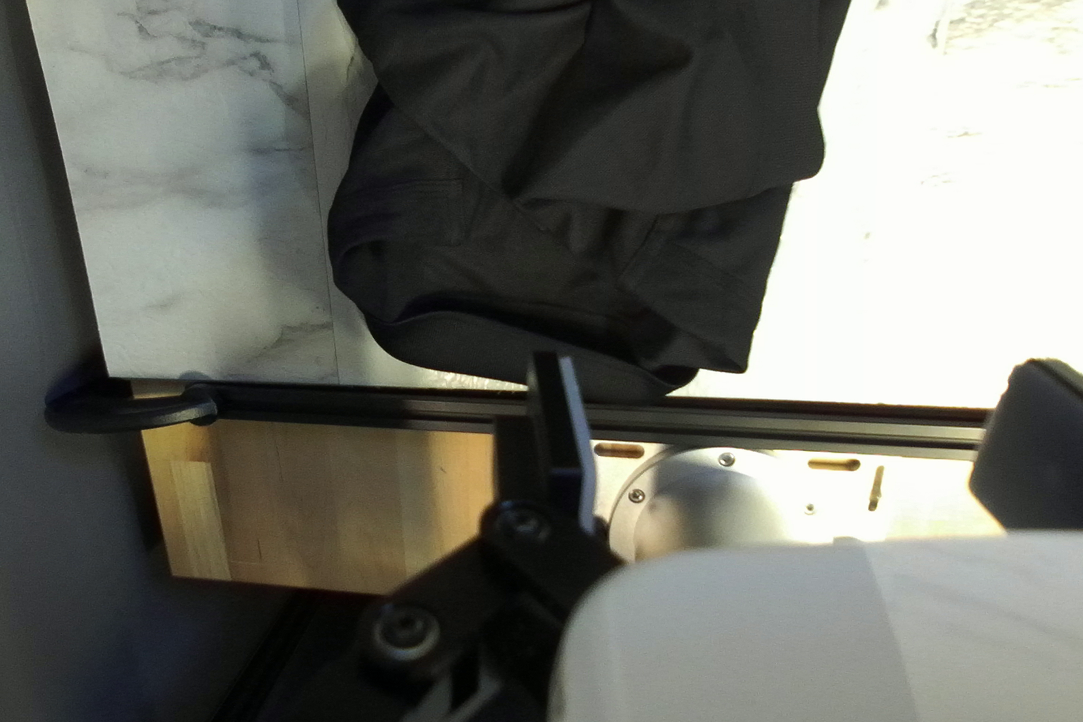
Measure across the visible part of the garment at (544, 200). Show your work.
True span ≈ 21.5 cm
Endpoints: (335, 200), (787, 200)
Span in pixels = 787 - 335 = 452 px
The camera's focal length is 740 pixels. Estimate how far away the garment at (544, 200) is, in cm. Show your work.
Distance = focal length · true span / span in pixels = 740 · 21.5 / 452 = 35.2 cm
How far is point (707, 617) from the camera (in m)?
0.070
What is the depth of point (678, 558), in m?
0.077
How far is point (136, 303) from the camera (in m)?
0.459
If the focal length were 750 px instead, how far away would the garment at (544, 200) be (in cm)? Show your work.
Distance = focal length · true span / span in pixels = 750 · 21.5 / 452 = 35.7 cm
